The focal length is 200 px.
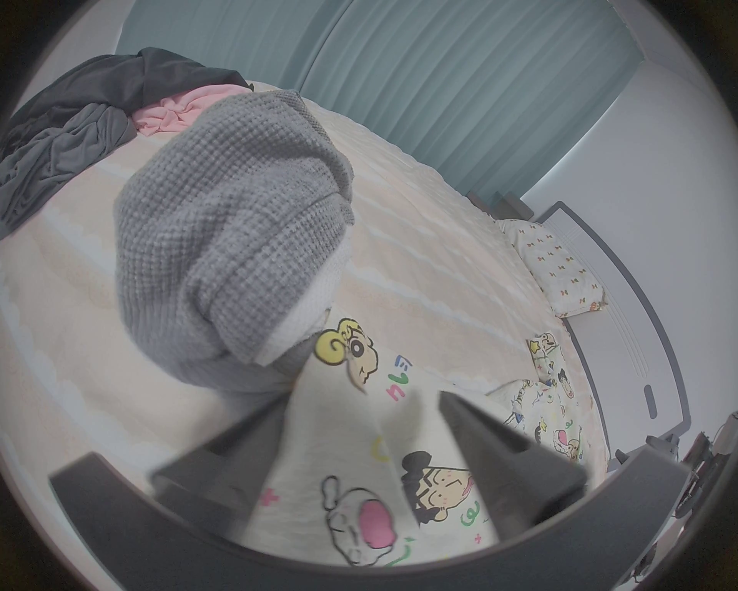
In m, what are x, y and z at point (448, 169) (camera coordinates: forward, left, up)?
(1.155, -0.547, 0.855)

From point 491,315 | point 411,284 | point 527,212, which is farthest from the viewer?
point 527,212

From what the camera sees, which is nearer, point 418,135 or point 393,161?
point 393,161

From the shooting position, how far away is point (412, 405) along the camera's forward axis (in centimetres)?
10.3

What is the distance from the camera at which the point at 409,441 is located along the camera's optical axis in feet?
0.29

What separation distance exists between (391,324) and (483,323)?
0.484ft

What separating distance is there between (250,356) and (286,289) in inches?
1.06

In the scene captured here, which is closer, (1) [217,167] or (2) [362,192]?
(1) [217,167]

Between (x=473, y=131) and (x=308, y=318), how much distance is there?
4.948ft

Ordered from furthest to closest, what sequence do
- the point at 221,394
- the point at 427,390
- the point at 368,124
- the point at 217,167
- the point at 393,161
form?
the point at 368,124, the point at 393,161, the point at 427,390, the point at 221,394, the point at 217,167

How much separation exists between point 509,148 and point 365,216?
5.103 ft

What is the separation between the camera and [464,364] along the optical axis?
162 mm

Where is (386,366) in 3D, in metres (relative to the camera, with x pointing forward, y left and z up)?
(0.113, -0.011, -0.042)

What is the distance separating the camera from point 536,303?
487 mm

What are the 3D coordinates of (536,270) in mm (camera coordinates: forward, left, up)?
(743, -775, 115)

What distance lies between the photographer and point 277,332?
61mm

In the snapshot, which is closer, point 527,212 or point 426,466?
point 426,466

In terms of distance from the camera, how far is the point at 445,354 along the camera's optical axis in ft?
0.52

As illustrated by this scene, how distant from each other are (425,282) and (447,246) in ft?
0.45

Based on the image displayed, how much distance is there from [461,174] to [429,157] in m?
0.27

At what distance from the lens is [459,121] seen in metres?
0.89

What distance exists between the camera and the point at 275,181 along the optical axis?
6.0cm

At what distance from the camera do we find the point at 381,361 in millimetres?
114
